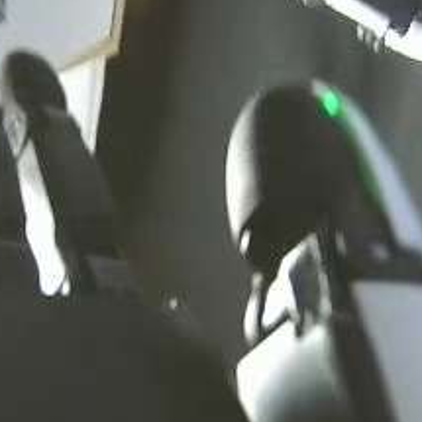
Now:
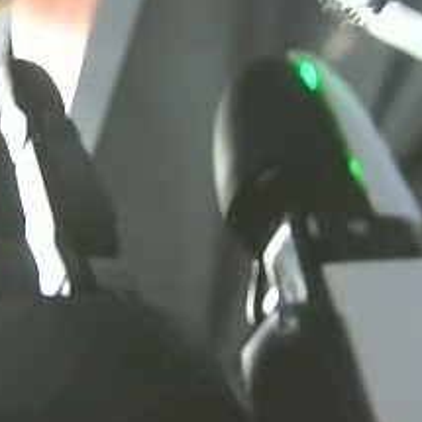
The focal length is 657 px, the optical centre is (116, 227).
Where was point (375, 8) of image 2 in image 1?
[399, 29]
